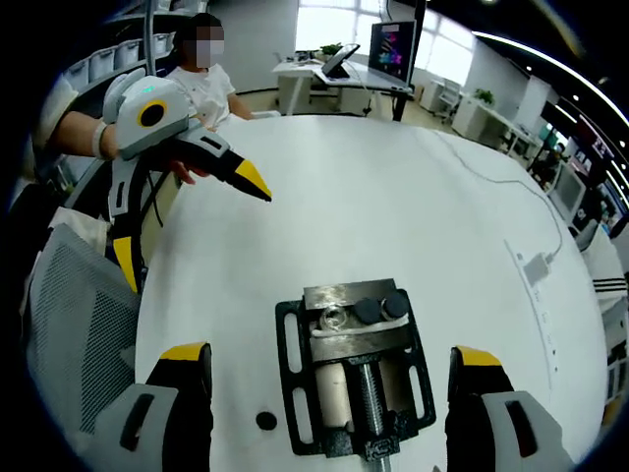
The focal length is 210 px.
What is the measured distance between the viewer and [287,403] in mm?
143

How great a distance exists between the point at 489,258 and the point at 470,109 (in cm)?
360.8

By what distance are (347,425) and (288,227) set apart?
0.728 ft

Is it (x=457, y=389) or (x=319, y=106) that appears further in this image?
(x=319, y=106)

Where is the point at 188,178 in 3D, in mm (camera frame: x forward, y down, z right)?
(200, -86, -165)

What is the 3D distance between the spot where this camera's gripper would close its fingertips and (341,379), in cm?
4.3

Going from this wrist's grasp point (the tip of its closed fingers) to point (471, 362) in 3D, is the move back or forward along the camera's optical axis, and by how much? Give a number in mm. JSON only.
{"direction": "back", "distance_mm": 56}

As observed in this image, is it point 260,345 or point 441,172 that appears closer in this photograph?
point 260,345

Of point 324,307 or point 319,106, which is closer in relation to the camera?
point 324,307

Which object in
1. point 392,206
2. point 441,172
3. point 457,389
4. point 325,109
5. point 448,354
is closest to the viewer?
point 457,389

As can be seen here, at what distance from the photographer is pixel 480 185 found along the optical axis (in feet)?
1.227

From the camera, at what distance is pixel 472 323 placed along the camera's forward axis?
19.7 centimetres

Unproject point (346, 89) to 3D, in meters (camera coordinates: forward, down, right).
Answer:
(2.230, -2.197, 0.284)

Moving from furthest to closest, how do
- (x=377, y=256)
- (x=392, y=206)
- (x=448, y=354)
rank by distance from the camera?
(x=392, y=206), (x=377, y=256), (x=448, y=354)

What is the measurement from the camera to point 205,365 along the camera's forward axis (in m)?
0.081

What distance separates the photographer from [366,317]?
0.442 ft

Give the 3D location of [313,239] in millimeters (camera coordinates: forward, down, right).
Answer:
(248, -13, -15)

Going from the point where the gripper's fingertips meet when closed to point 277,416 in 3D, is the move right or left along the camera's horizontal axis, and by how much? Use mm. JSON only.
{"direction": "left", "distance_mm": 46}

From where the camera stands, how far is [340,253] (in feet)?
0.785

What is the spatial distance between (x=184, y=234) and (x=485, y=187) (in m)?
0.604

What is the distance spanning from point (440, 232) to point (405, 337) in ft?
0.627

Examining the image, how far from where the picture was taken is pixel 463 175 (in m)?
0.384

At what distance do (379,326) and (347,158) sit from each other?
12.15 inches

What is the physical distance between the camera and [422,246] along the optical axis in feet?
0.835

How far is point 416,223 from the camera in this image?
277 millimetres

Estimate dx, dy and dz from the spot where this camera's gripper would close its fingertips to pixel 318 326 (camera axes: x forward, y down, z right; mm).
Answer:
(24, -4, -9)

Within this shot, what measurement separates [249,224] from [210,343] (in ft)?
0.499
